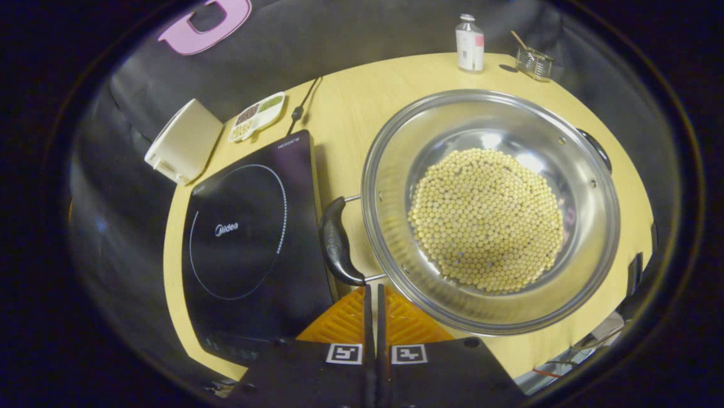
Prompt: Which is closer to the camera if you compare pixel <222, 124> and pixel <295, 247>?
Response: Closer: pixel <295, 247>

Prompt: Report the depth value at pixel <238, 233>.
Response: Depth: 20.8 centimeters.

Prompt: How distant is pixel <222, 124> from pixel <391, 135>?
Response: About 55.9 centimeters.

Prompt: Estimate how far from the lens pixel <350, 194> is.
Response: 26.3 centimeters.

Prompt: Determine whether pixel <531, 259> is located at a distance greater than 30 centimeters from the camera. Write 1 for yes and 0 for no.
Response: 0

